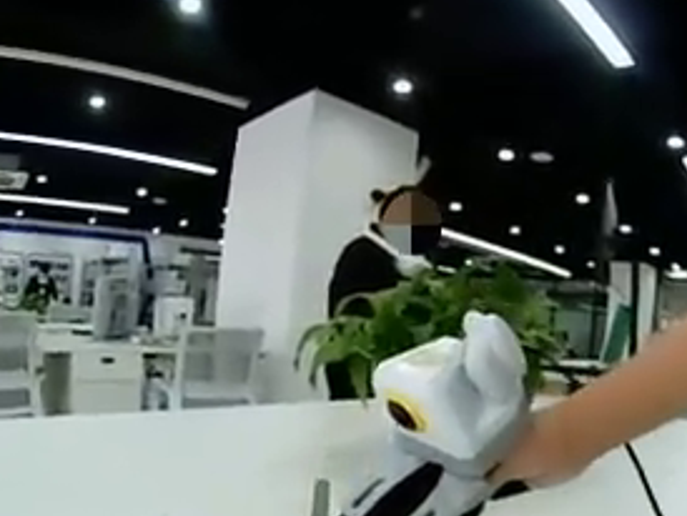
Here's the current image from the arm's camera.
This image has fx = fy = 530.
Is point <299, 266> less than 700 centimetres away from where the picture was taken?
yes

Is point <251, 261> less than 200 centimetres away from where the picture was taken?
no

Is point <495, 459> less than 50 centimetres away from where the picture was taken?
yes

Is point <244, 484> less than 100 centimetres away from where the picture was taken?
yes

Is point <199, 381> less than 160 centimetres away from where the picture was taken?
no

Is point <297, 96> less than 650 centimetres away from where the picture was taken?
yes

